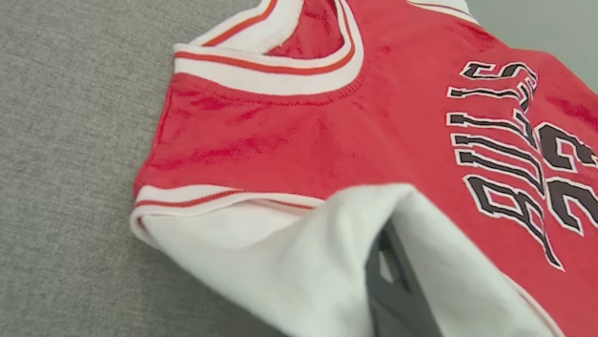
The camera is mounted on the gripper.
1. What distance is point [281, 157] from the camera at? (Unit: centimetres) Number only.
19
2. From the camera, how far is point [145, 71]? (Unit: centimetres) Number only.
20
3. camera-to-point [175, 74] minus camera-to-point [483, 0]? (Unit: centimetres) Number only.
-56
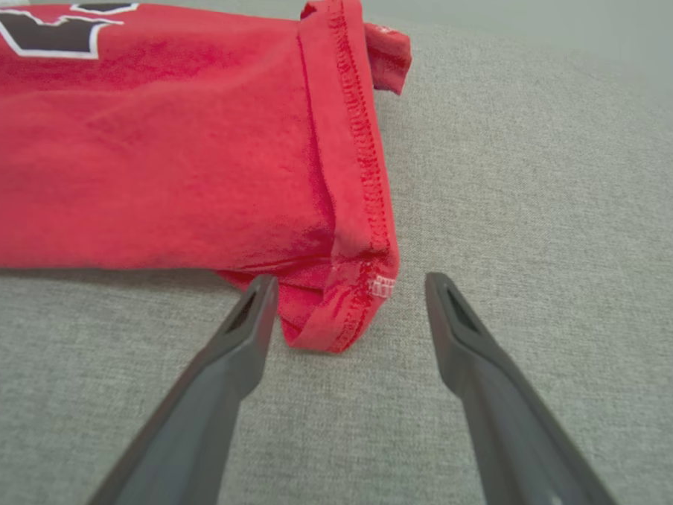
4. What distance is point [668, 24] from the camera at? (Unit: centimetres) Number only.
56
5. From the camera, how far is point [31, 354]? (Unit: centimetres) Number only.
12
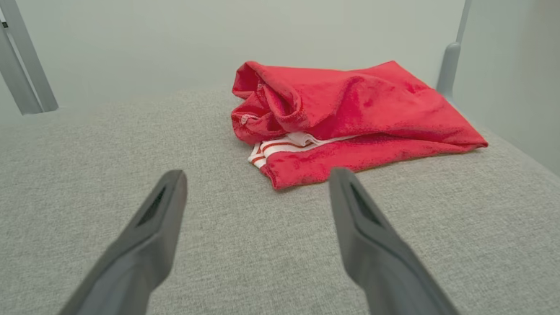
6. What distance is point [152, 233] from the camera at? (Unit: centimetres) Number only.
8
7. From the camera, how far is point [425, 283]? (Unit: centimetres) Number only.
7
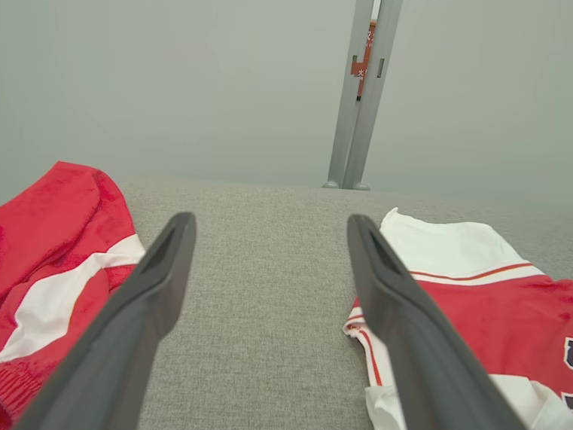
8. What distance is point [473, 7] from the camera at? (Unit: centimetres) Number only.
67
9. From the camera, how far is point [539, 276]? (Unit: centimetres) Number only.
32
